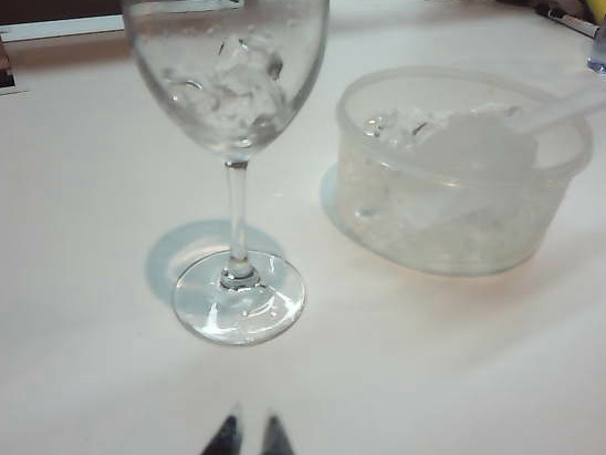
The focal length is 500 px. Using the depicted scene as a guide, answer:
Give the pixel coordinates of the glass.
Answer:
(228,89)

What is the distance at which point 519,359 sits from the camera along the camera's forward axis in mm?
256

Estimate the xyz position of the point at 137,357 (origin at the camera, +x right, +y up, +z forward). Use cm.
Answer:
(-8.1, -6.4, 24.6)

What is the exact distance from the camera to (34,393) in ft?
0.746

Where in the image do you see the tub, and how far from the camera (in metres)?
[458,205], 0.275 metres

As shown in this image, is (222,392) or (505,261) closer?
(222,392)

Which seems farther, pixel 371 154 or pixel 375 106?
pixel 375 106

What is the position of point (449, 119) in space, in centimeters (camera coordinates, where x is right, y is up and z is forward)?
(10.4, 7.7, 36.0)

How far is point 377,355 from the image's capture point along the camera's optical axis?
25.3cm

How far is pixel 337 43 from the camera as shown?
0.637m

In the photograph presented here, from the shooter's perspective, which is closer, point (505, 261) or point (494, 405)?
point (494, 405)

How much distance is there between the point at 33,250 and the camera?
0.303 meters

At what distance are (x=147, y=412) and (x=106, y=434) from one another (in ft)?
0.060

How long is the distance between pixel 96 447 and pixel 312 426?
91 millimetres

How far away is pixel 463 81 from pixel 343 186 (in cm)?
12.9

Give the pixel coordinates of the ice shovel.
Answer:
[482,141]

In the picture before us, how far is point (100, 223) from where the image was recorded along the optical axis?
327 mm

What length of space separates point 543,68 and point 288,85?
1.710 ft

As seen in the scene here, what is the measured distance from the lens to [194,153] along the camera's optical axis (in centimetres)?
40.4

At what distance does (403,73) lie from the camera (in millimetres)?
368
